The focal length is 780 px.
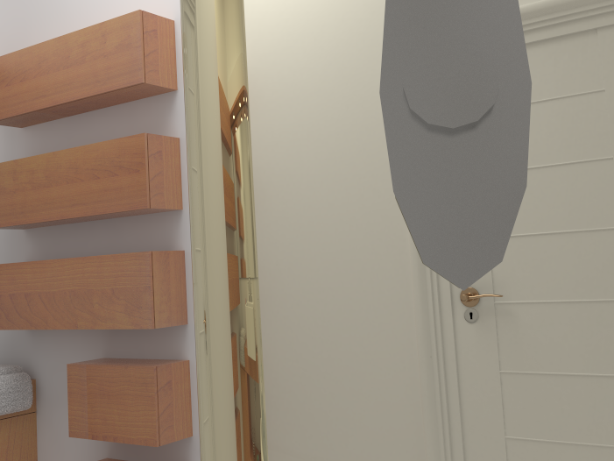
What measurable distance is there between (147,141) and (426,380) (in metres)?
2.37

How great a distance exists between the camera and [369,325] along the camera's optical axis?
0.72 feet

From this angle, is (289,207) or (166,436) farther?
(166,436)

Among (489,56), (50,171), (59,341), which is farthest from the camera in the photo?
(59,341)

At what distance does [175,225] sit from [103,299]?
13.3 inches

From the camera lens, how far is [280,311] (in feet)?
0.73

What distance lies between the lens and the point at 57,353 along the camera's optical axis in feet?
9.71

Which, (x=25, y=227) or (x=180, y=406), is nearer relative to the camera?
(x=180, y=406)

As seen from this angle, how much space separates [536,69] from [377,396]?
0.10 m

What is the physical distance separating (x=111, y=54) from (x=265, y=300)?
251cm

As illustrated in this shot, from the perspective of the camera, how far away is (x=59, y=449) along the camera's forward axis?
9.66ft

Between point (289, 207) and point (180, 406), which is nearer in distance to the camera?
point (289, 207)

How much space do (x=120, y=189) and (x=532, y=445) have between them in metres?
2.43

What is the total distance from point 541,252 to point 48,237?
2.98 m

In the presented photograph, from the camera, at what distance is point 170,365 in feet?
8.23

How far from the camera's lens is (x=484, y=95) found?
0.20 metres

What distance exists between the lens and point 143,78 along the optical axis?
2.50 metres

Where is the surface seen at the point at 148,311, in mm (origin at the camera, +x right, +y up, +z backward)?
(-501, -255, -2464)

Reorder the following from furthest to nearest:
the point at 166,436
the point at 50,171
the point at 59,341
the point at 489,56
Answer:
the point at 59,341, the point at 50,171, the point at 166,436, the point at 489,56

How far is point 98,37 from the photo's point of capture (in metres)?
2.61

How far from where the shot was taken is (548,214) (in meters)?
0.21

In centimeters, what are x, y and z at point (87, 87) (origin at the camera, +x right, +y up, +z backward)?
(-76, 49, -264)

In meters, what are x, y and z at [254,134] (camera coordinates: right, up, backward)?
(-0.02, 0.03, -0.23)
